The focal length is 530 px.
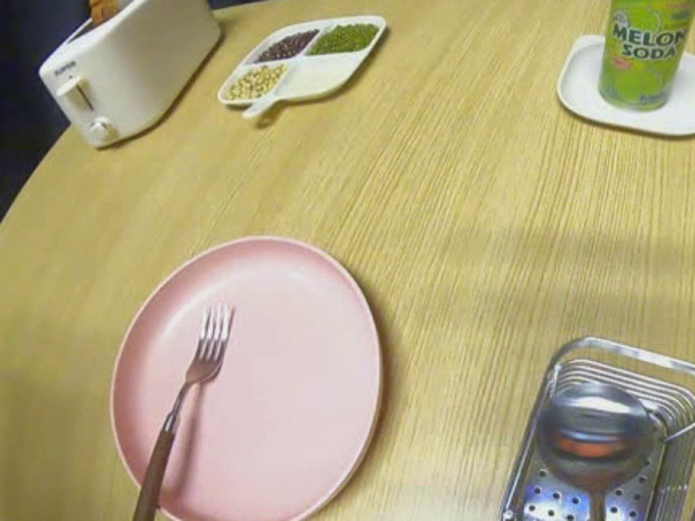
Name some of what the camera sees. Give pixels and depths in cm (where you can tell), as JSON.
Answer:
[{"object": "pink plate", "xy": [291, 384], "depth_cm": 32.6}, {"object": "spoon", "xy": [597, 441]}, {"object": "soda bottle", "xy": [649, 16], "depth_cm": 28.4}, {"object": "fork", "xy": [153, 476]}, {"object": "divided snack tray", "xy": [302, 62], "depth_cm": 51.3}, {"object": "wire cutlery holder", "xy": [686, 384]}]

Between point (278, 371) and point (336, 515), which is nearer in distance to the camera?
point (336, 515)

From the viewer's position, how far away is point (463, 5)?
544 millimetres

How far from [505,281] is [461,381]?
79 millimetres

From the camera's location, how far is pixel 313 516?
27.9 centimetres

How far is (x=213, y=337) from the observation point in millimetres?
363

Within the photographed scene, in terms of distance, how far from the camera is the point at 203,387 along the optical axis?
13.66 inches

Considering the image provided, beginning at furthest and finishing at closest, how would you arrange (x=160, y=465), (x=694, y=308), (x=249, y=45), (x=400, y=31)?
(x=249, y=45), (x=400, y=31), (x=160, y=465), (x=694, y=308)

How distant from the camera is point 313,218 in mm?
402

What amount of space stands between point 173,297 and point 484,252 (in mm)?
225

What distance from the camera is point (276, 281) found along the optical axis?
366 mm

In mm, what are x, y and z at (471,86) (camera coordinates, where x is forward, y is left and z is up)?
(446, -95, 179)

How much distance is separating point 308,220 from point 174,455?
8.29 inches

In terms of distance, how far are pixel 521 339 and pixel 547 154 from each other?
0.569ft

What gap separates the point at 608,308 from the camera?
0.291 metres

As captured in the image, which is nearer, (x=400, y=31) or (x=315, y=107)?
(x=315, y=107)

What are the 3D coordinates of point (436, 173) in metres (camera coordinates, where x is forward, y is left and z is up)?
(0.393, -0.063, 0.075)

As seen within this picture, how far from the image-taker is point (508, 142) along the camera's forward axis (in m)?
0.393
